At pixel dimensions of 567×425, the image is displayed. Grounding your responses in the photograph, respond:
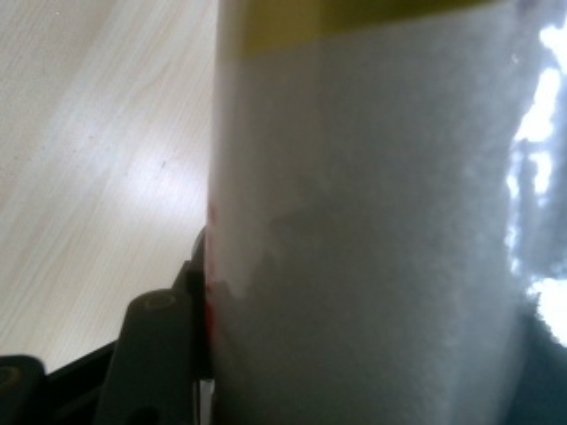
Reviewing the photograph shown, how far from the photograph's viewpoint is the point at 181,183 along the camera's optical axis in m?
0.40

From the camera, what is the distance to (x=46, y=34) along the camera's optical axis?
176 millimetres

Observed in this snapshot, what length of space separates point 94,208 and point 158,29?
5.11 inches

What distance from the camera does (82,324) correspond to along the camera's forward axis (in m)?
0.32

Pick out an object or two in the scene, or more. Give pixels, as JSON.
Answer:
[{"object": "bag", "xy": [367, 231]}]

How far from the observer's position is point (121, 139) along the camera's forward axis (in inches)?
10.49

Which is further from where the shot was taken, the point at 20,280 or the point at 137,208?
the point at 137,208

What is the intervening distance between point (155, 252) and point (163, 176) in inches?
3.70

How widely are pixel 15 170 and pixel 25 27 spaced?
0.223 feet

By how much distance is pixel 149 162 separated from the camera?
1.040 feet

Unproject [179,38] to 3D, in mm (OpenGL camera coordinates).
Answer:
(-77, 130, -285)

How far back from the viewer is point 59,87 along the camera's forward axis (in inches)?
7.68

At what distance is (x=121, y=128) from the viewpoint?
0.858ft

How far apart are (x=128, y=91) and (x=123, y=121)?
0.068ft

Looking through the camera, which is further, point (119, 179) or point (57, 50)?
point (119, 179)

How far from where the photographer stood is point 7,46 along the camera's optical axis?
16.0 cm

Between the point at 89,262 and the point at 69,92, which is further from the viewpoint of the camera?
the point at 89,262

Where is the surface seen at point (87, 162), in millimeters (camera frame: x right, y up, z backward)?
(-124, 32, -242)
